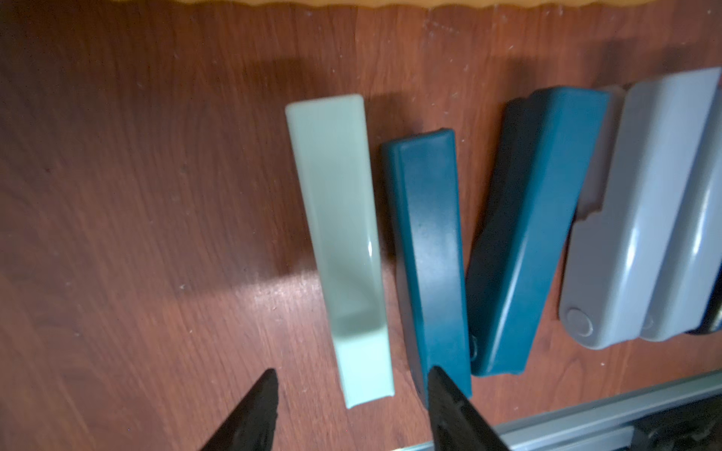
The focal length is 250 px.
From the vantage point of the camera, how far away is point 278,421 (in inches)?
6.36

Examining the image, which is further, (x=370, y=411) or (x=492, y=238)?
(x=370, y=411)

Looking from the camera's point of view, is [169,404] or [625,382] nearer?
[169,404]

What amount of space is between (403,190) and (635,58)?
0.491 ft

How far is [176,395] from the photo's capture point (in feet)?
0.477

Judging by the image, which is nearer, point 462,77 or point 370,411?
point 462,77

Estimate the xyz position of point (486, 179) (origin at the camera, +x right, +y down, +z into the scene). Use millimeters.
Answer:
(71, -25, 139)

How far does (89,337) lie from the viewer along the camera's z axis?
5.09 inches

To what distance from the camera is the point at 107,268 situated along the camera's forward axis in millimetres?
122

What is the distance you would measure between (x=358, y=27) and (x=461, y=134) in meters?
0.067

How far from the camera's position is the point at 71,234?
4.54 inches

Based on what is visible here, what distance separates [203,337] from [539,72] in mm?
219

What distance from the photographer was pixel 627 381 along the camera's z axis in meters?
0.205

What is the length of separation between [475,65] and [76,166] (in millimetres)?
185

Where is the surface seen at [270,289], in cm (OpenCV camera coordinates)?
(-4.7, 3.1, 13.7)

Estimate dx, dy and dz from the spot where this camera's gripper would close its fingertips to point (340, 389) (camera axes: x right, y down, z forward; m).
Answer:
(-0.011, 0.046, 0.067)

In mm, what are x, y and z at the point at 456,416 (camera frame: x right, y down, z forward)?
(27, 48, 69)

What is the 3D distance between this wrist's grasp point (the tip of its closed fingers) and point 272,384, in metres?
0.031

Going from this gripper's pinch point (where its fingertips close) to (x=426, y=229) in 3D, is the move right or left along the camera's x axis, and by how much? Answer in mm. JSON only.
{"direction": "right", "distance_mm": 29}

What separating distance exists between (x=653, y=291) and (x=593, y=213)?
0.182 ft

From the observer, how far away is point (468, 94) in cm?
12.5

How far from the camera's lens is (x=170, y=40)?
4.01 inches

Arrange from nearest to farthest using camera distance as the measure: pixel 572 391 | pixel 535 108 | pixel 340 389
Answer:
pixel 535 108
pixel 340 389
pixel 572 391

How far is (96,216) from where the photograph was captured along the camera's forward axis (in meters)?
0.115

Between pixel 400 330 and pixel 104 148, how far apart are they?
0.171 metres

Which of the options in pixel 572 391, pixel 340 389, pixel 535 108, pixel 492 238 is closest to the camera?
pixel 535 108

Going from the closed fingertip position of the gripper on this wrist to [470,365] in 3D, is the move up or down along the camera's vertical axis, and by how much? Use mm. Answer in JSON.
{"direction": "down", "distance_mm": 18}
